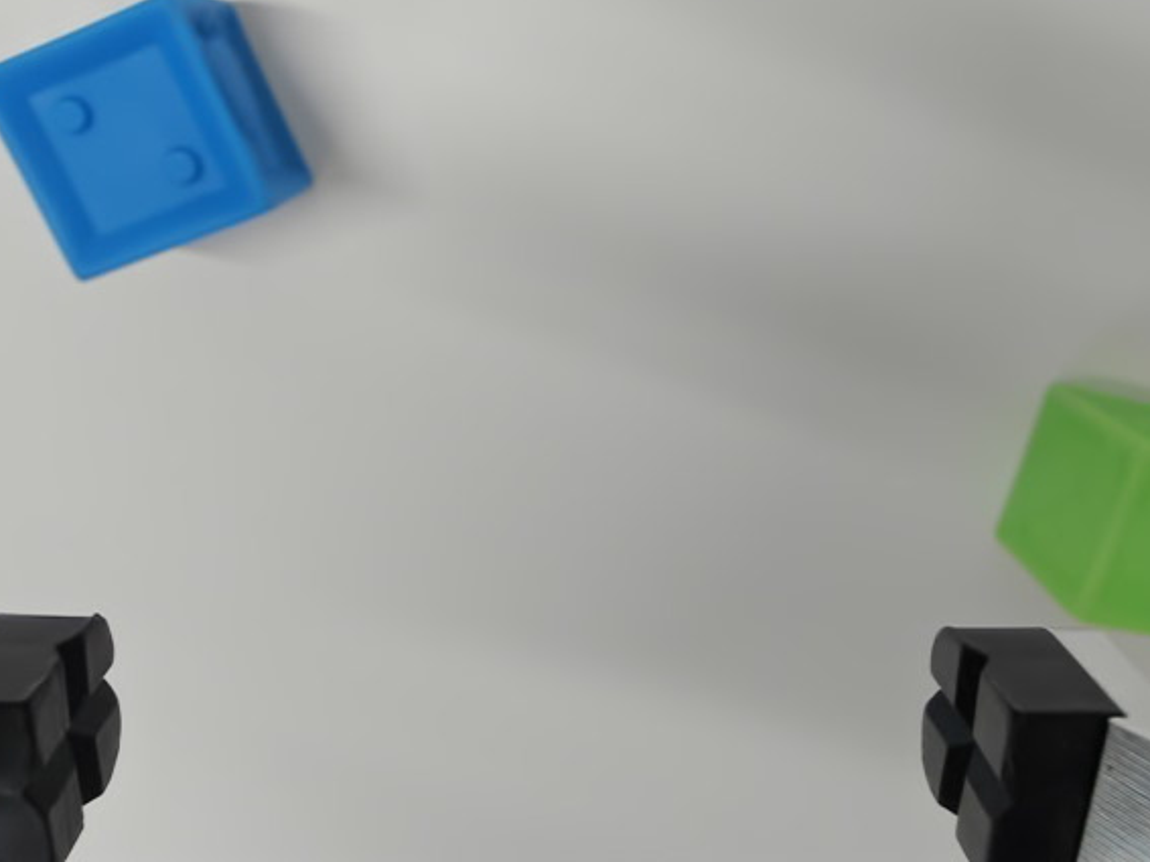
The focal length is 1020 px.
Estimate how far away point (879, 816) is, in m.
0.366
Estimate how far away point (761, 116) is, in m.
0.300
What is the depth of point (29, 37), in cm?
29.3
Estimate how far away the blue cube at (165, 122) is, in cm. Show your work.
Physical size ~ 6.8 cm
Opposite edges: (29, 182), (265, 79)
Size in pixels = sqrt((265 - 29)**2 + (182 - 79)**2) = 257 px
Depth = focal length * physical size / size in pixels = 1020 * 6.8 / 257 = 27.0 cm
